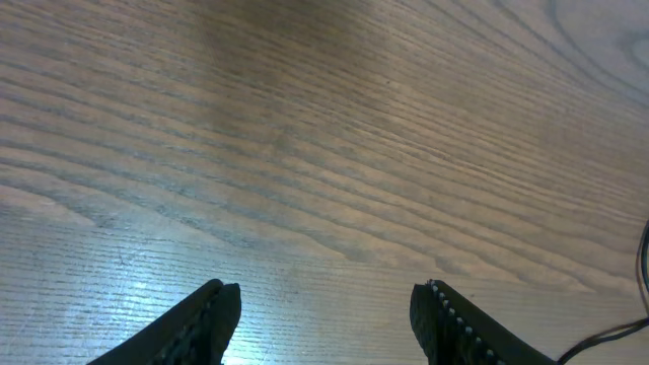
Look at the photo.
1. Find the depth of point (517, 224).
0.296m
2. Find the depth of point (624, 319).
0.361m
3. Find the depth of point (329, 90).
0.226m
